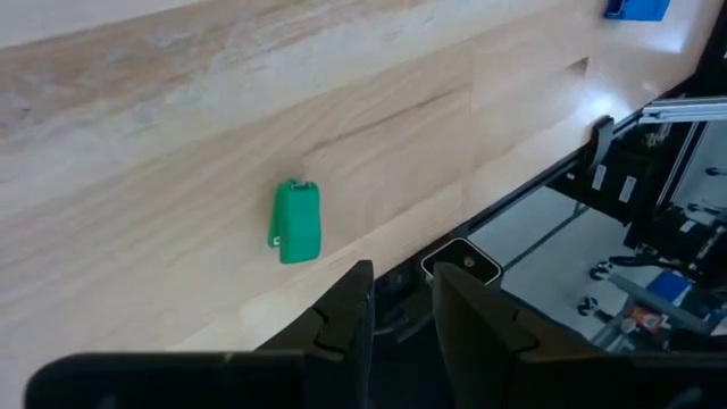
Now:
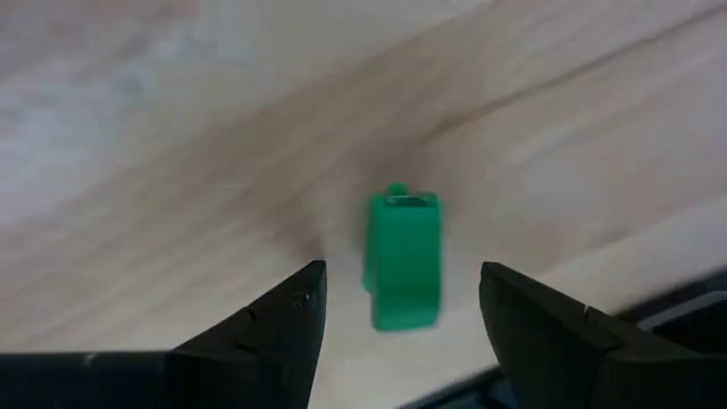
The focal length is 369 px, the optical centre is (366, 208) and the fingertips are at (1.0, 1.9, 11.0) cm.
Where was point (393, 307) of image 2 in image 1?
[295, 249]
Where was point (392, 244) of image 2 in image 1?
[294, 212]
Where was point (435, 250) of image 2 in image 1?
[318, 215]
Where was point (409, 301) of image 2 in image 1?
[304, 245]
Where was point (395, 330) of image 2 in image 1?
[293, 262]
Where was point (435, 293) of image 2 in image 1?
[319, 241]
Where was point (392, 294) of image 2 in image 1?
[294, 242]
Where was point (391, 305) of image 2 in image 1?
[293, 248]
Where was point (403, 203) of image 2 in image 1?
[299, 188]
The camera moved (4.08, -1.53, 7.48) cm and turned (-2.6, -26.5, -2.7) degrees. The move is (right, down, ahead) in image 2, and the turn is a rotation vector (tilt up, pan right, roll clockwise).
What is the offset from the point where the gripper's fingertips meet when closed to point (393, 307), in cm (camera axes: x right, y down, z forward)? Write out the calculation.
Match in image 1: (295, 249)
Lens distortion: small
Without the rotation = (295, 249) rotated by (2.6, 26.5, 2.7) degrees = (467, 233)
Parallax in x = 467 - 393 = 74 px
Pixels from centre = 467 - 366 = 101 px
Depth = (focal length * move right - pixels from centre * move ahead) / parallax = (369 * 4.08 - 101 * 7.48) / 74 = (1505.52 - 755.48) / 74 = 750.04 / 74 = 10.1 cm
Right of the camera = (x - centre x) * depth / focal length = (393 - 366) * 10.1 / 369 = 0.7 cm
Down from the camera = (y - centre y) * depth / focal length = (307 - 208) * 10.1 / 369 = 2.7 cm
From the fingertips = (right, down, depth) - fingertips = (0.7, 2.7, 10.1) - (1.0, 1.9, 11.0) = (-0.3, 0.8, -0.9) cm
Would closing now pinch that exact spot? yes
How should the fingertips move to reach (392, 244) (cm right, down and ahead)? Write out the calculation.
Match in image 1: (294, 212)
Lens distortion: small
Without the rotation = (294, 212) rotated by (2.6, 26.5, 2.7) degrees = (468, 196)
Parallax in x = 468 - 392 = 76 px
Pixels from centre = 468 - 366 = 102 px
Depth = (focal length * move right - pixels from centre * move ahead) / parallax = (369 * 4.08 - 102 * 7.48) / 76 = (1505.52 - 762.96) / 76 = 742.56 / 76 = 9.8 cm
Right of the camera = (x - centre x) * depth / focal length = (392 - 366) * 9.8 / 369 = 0.7 cm
Down from the camera = (y - centre y) * depth / focal length = (244 - 208) * 9.8 / 369 = 1.0 cm
From the fingertips = (right, down, depth) - fingertips = (0.7, 1.0, 9.8) - (1.0, 1.9, 11.0) = (-0.3, -0.9, -1.2) cm
Would closing now pinch that exact spot? maybe
